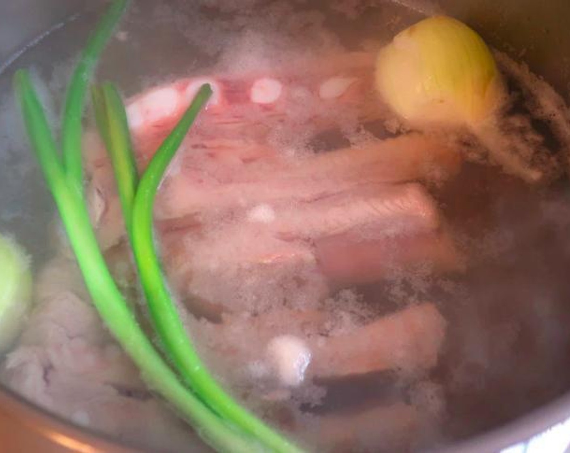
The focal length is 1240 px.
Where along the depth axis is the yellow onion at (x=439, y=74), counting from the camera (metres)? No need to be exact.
0.66 metres.
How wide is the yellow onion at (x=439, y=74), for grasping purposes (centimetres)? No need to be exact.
7 centimetres
